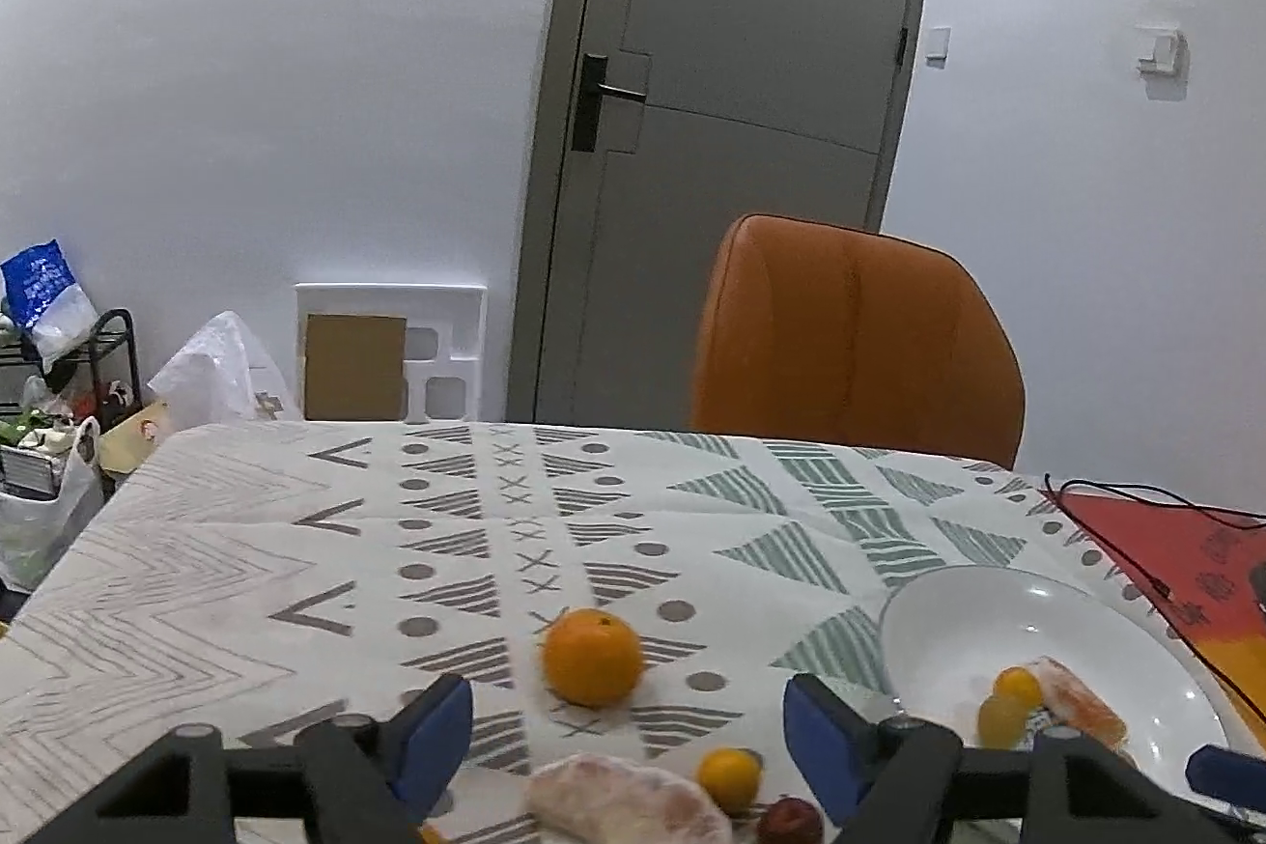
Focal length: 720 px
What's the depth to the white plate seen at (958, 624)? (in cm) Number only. 35.0
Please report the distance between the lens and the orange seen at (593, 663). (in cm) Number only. 28.9
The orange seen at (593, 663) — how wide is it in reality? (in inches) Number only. 1.6
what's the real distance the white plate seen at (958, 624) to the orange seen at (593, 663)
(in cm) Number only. 19.8
